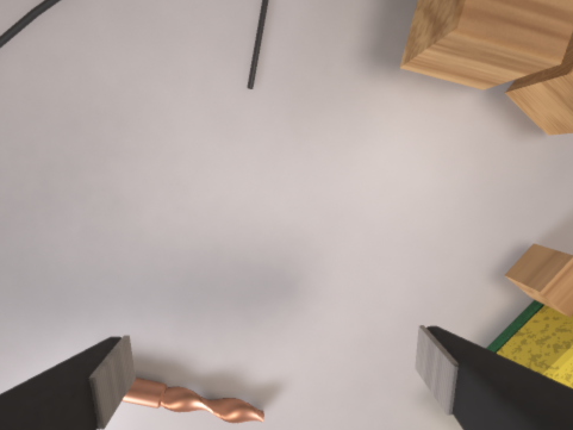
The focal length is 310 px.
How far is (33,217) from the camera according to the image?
15.6 cm

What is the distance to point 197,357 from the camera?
0.574 ft

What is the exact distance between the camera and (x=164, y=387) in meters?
0.170

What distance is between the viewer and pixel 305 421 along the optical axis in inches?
7.37

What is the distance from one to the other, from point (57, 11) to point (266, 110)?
0.336 ft

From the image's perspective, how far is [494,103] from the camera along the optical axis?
0.163m

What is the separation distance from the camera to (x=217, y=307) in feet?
0.560

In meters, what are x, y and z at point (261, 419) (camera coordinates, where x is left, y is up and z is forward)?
(0.015, -0.119, 0.172)

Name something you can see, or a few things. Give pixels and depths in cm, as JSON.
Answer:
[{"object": "cube", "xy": [554, 279], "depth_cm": 15.6}, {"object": "block", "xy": [498, 10], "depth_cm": 11.2}]

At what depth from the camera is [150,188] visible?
0.517ft

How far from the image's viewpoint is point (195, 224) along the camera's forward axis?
0.532 feet

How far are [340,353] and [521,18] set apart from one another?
0.175 m

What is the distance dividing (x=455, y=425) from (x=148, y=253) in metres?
0.221

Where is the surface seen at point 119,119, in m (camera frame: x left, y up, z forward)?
(0.082, 0.046, 0.151)

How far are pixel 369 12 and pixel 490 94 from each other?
74 millimetres
